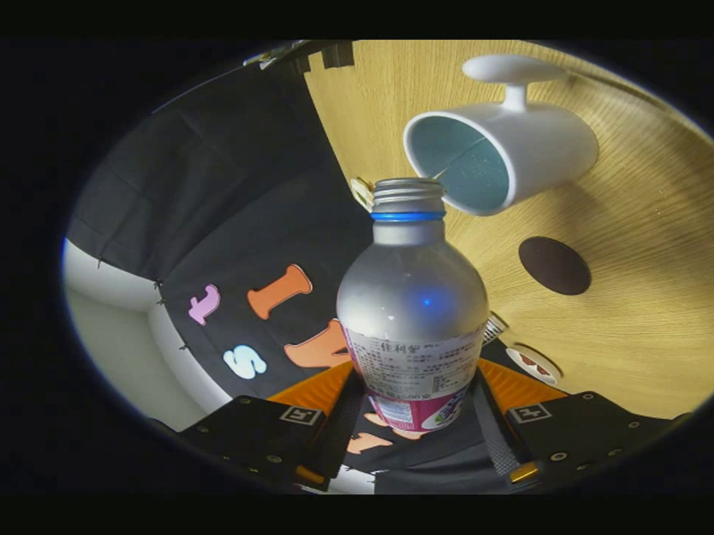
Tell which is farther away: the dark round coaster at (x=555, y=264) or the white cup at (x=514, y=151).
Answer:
the dark round coaster
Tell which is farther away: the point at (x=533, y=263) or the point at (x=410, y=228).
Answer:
the point at (x=533, y=263)
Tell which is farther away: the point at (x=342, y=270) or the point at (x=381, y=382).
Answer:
the point at (x=342, y=270)
